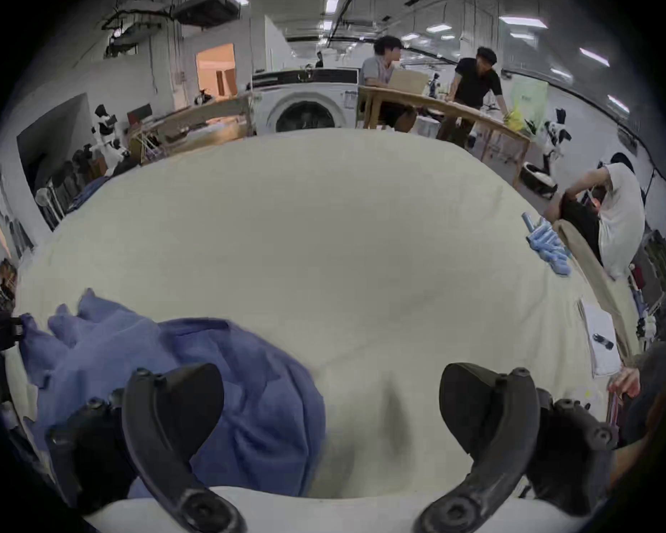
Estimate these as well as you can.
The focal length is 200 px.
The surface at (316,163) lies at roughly 40.7 centimeters from the camera.
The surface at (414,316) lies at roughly 18.2 centimeters from the camera.
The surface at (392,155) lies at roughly 46.7 centimeters from the camera.
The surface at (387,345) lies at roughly 16.4 centimeters from the camera.
